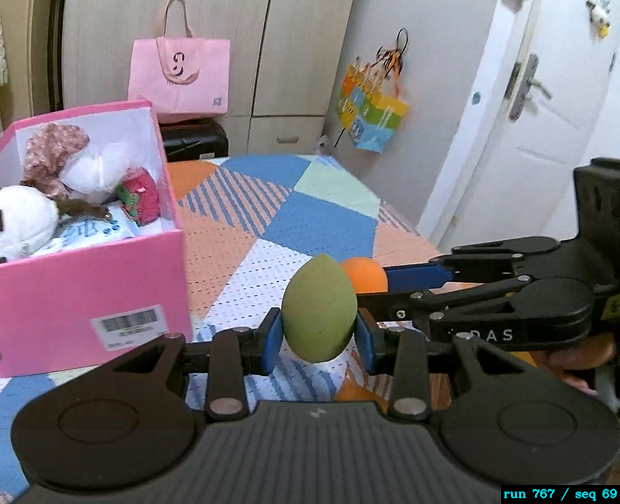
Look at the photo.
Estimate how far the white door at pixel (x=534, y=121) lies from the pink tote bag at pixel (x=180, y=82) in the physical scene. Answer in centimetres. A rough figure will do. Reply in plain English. Going straight from the pink tote bag at pixel (x=180, y=82) to the white door at pixel (x=534, y=121) covers 113 cm.
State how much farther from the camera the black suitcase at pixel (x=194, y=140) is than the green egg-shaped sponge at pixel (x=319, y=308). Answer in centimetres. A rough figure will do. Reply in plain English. Subtracting the depth of the green egg-shaped sponge at pixel (x=319, y=308) from that of the black suitcase at pixel (x=194, y=140) gives 71 cm.
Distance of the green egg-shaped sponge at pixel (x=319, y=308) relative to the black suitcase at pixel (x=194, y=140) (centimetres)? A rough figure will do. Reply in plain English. Going straight from the black suitcase at pixel (x=194, y=140) to the green egg-shaped sponge at pixel (x=319, y=308) covers 86 cm.
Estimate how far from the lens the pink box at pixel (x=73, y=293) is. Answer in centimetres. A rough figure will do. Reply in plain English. The pink box at pixel (x=73, y=293) sits 14 cm from the camera.
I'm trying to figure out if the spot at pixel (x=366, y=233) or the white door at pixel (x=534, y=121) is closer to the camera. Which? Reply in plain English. Between the spot at pixel (x=366, y=233) and the white door at pixel (x=534, y=121), the lens is nearest to the spot at pixel (x=366, y=233).
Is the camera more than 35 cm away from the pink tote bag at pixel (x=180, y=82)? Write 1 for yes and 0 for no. 1
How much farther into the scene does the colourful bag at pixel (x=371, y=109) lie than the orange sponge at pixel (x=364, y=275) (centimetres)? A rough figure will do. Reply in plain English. The additional distance from the camera to the colourful bag at pixel (x=371, y=109), beyond the orange sponge at pixel (x=364, y=275), is 65 cm.
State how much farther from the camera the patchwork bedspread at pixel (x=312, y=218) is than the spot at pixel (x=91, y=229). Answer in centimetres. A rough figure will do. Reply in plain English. The front-to-back separation from the spot at pixel (x=91, y=229) back to the patchwork bedspread at pixel (x=312, y=218) is 13 cm.
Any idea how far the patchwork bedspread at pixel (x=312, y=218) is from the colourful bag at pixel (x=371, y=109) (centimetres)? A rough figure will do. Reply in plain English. The estimated distance from the colourful bag at pixel (x=371, y=109) to the patchwork bedspread at pixel (x=312, y=218) is 63 cm.
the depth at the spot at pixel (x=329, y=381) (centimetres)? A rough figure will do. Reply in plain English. The spot at pixel (x=329, y=381) has a depth from the camera of 22 cm.
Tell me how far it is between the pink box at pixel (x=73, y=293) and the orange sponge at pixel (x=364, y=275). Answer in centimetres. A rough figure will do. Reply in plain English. Measured in 3D, the distance from the pink box at pixel (x=73, y=293) to the orange sponge at pixel (x=364, y=275) is 18 cm.
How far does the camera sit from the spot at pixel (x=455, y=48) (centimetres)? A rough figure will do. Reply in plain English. As far as I can tell, the spot at pixel (x=455, y=48) is 66 cm from the camera.
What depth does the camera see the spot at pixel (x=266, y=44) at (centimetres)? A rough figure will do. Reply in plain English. The estimated depth of the spot at pixel (x=266, y=44) from the camera is 93 cm.
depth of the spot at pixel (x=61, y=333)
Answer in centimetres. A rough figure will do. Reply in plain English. As far as I can tell, the spot at pixel (x=61, y=333) is 15 cm from the camera.
